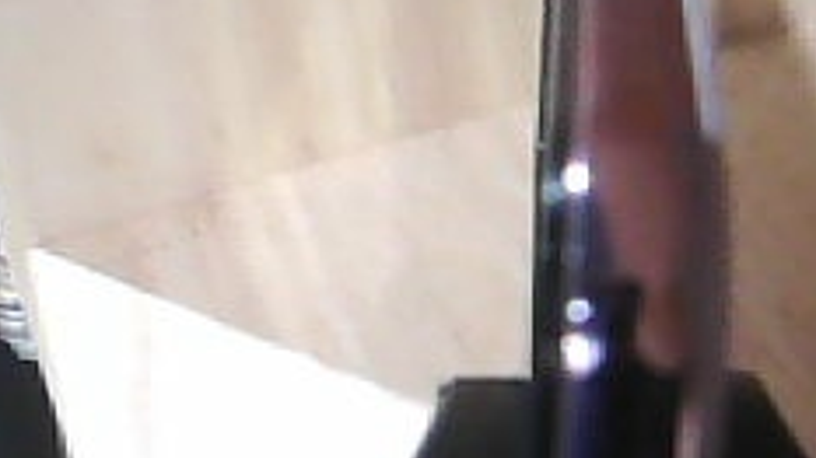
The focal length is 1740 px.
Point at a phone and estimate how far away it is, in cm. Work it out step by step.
Pixel: (635, 242)
Edge pixels: (532, 308), (725, 313)
Apparent size = sqrt((725 - 532)^2 + (313 - 308)^2) = 193 px
Real size: about 1.0 cm
Distance from the camera = focal length * real size / apparent size = 1740 * 1.0 / 193 = 9.0 cm
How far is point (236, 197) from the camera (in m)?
0.34
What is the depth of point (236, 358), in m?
0.31
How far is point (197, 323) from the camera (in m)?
0.32
